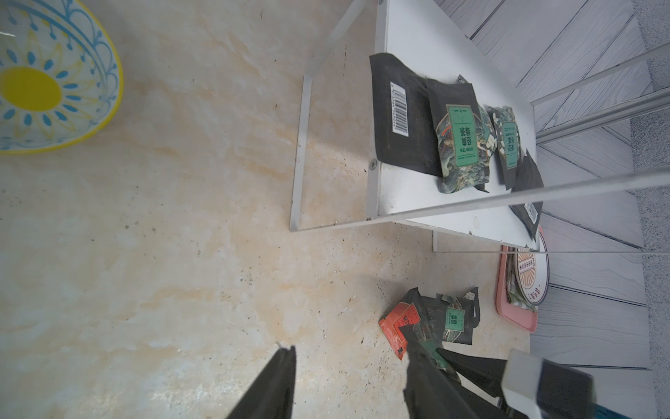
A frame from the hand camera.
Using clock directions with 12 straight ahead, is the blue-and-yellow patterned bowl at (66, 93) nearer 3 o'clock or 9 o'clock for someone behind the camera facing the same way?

9 o'clock.

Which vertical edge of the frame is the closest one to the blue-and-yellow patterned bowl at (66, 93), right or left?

Left.

